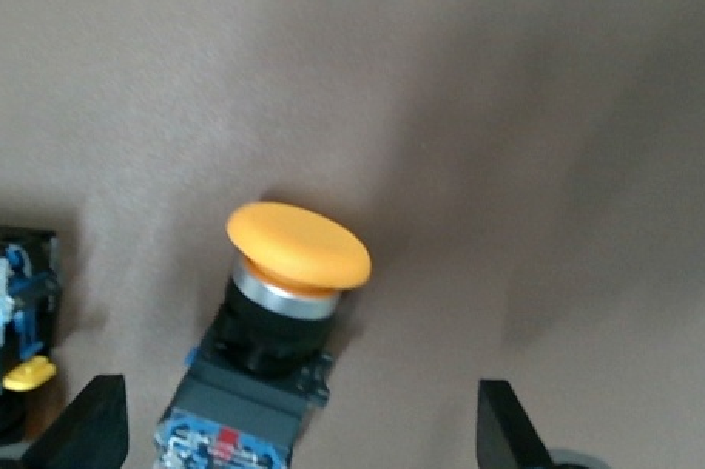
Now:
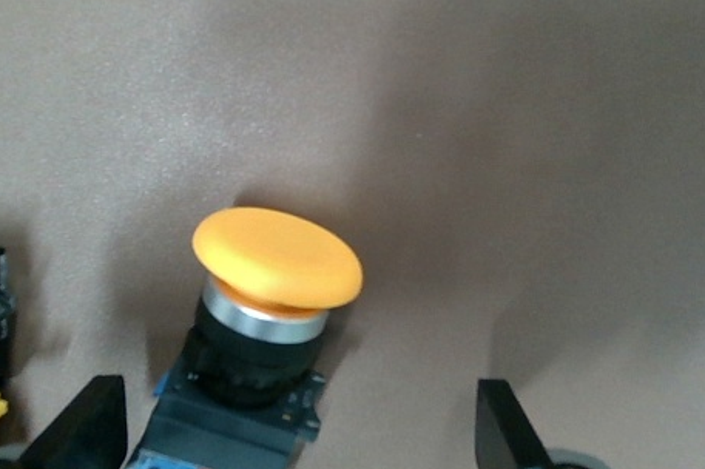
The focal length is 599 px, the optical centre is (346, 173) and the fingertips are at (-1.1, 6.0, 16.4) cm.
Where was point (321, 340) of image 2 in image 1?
[332, 321]
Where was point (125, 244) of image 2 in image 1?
[161, 232]
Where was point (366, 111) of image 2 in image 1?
[379, 122]
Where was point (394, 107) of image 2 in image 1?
[405, 119]
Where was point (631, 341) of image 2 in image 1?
[621, 318]
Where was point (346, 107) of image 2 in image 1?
[362, 118]
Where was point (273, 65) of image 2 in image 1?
[299, 80]
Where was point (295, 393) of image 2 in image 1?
[307, 367]
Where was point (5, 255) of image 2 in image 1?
[55, 238]
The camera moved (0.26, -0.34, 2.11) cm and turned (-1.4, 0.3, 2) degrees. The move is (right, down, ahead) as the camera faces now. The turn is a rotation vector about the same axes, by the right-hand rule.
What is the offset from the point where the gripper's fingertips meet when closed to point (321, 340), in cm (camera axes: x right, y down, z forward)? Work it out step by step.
Match in image 1: (332, 321)
Lens distortion: small
Corrected for the turn = (332, 321) rotated by (1.4, -0.3, -2) degrees = (334, 306)
Disparity in y = 306 - 340 = -34 px
Pixels from centre = 306 - 173 = 133 px
Depth = (focal length × move down - pixels from centre × move ahead) / disparity = (599 × (-0.34) - 133 × 2.11) / (-34) = (-203.66 - 280.63) / (-34) = -484.29 / (-34) = 14.2 cm
Right of the camera = (x - centre x) × depth / focal length = (321 - 346) × 14.2 / 599 = -0.6 cm
Down from the camera = (y - centre y) × depth / focal length = (340 - 173) × 14.2 / 599 = 4.0 cm
From the fingertips = (right, down, depth) - fingertips = (-0.6, 4.0, 14.2) - (-1.1, 6.0, 16.4) = (0.5, -2.0, -2.2) cm
Is that point where the fingertips would close? no
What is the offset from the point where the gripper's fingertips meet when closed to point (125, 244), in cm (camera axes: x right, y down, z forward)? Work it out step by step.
Match in image 1: (161, 232)
Lens distortion: small
Corrected for the turn = (161, 232) rotated by (1.4, -0.3, -2) degrees = (160, 224)
Disparity in x = 160 - 125 = 35 px
Pixels from centre = 160 - 346 = -186 px
Depth = (focal length × move right - pixels from centre × move ahead) / disparity = (599 × 0.26 - (-186) × 2.11) / 35 = (155.74 - (-392.46)) / 35 = 548.2 / 35 = 15.7 cm
Right of the camera = (x - centre x) × depth / focal length = (125 - 346) × 15.7 / 599 = -5.8 cm
Down from the camera = (y - centre y) × depth / focal length = (244 - 173) × 15.7 / 599 = 1.9 cm
From the fingertips = (right, down, depth) - fingertips = (-5.8, 1.9, 15.7) - (-1.1, 6.0, 16.4) = (-4.7, -4.1, -0.7) cm
Is that point where the fingertips would close? no
